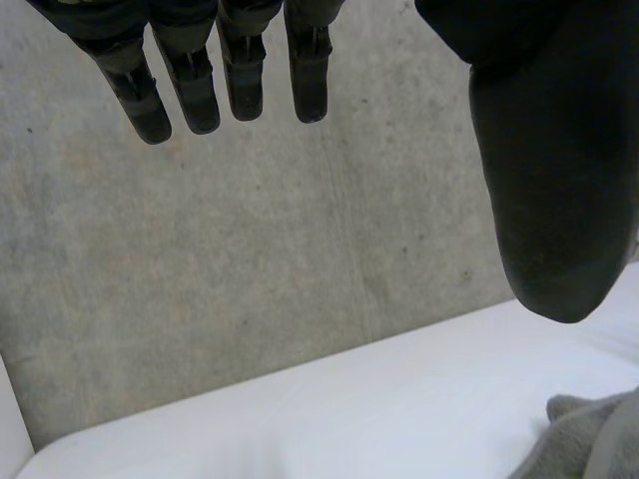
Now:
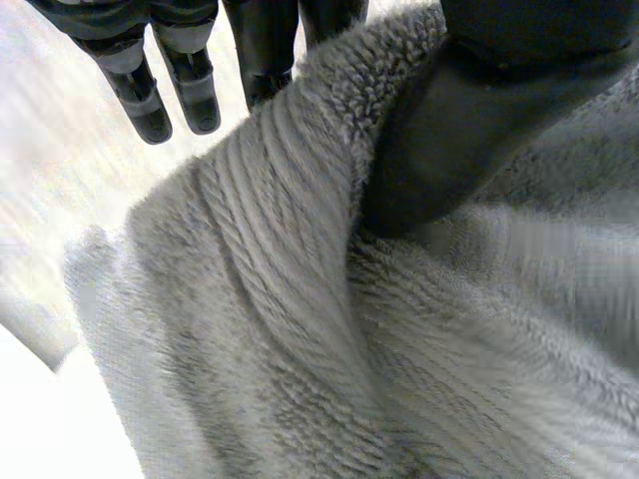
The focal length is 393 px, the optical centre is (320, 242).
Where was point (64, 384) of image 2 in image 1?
[33, 463]
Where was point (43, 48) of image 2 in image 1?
[144, 177]
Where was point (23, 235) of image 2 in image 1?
[65, 312]
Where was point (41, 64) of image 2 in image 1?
[137, 188]
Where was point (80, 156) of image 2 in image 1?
[136, 261]
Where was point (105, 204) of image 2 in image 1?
[140, 305]
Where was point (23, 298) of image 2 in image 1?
[40, 367]
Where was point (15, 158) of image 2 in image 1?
[87, 251]
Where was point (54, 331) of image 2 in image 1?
[51, 405]
